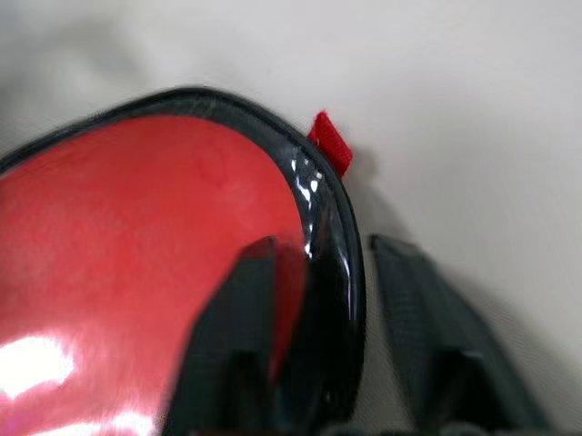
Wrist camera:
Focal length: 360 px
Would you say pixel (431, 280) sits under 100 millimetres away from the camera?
Yes
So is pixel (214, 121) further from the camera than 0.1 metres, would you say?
Yes
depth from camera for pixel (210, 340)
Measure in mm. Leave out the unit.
65
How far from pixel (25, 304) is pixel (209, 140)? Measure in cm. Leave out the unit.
8.3
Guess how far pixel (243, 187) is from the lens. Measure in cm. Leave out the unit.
11.9
